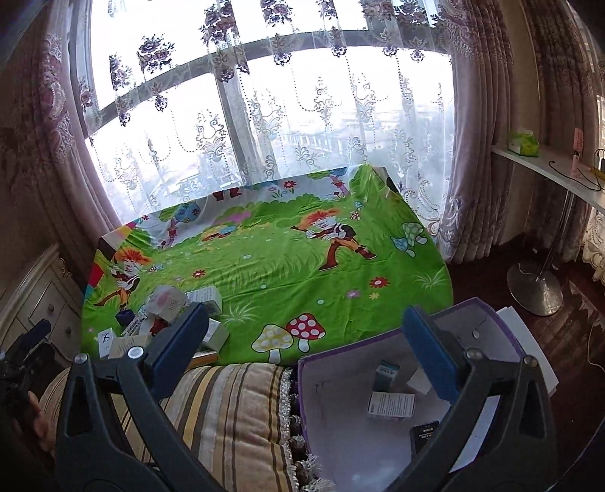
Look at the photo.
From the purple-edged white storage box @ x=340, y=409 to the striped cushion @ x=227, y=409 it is 20.4 centimetres.
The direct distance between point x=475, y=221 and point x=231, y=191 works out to 107.4 centimetres.
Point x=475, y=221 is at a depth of 89.2 centimetres.
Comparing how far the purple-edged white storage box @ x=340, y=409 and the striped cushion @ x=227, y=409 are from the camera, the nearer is the striped cushion.
